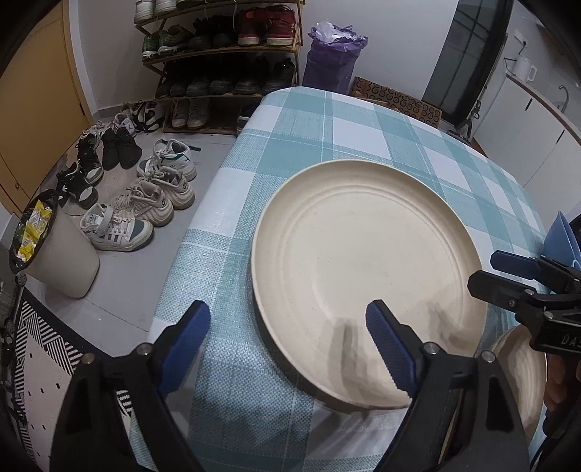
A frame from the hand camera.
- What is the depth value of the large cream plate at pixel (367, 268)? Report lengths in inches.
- I'd say 6.3 in.
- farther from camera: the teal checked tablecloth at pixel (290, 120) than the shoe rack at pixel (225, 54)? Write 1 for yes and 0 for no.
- 0
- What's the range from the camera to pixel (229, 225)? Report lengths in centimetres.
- Looks like 16.8 cm.
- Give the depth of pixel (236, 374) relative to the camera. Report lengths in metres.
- 0.115 m.
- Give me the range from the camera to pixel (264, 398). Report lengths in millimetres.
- 109 mm.
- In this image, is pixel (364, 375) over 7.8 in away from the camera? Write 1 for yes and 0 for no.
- 0
